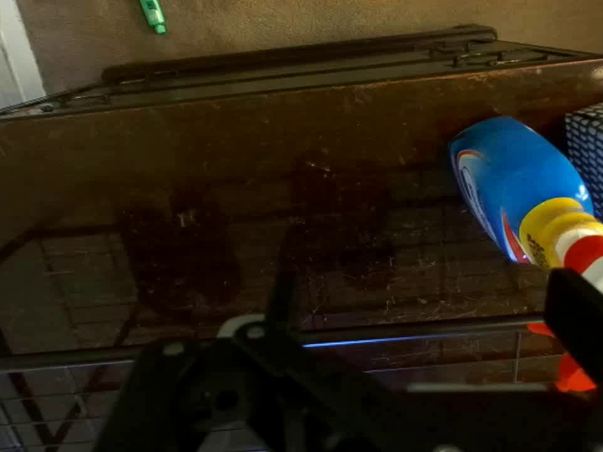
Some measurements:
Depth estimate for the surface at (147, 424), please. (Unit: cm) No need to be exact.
Approx. 9 centimeters.

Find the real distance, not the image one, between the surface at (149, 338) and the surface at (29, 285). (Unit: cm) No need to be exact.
Approx. 14 centimeters.

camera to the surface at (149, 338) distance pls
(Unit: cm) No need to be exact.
Approx. 57 centimeters.

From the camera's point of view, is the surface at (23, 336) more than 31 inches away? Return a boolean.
False

